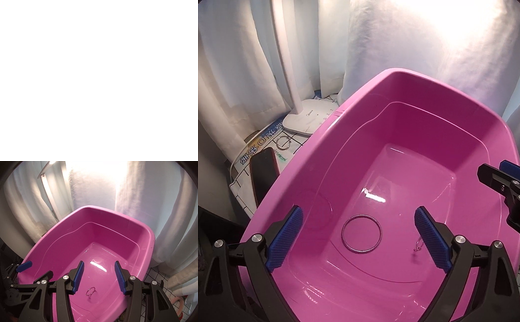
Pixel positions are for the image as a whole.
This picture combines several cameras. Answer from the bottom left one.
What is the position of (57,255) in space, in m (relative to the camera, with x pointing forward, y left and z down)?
(0.247, 0.152, 0.038)

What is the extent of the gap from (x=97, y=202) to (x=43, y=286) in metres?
0.332

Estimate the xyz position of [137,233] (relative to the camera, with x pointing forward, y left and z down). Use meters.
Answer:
(0.185, -0.103, -0.033)

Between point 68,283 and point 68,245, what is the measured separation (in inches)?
8.70

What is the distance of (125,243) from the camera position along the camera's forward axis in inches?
9.85

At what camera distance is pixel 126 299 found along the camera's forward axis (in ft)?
0.276

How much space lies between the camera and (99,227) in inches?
11.00

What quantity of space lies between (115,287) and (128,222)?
0.740 feet

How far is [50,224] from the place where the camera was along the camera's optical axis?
1.432 feet

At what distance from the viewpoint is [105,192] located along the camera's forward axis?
0.255 metres

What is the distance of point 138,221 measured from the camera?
17.3cm

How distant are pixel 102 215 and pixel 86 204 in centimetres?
11.8

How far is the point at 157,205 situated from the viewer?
120 millimetres

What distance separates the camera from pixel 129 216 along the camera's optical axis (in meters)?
0.194

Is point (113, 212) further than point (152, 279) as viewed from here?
No

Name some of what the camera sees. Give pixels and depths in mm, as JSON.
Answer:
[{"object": "pink plastic basin", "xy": [151, 240], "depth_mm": 136}, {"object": "clasp", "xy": [87, 295], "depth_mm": 246}, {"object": "checked cloth", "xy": [155, 276], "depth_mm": 249}]

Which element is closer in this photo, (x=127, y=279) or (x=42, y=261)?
(x=127, y=279)

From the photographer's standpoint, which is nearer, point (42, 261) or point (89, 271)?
point (42, 261)
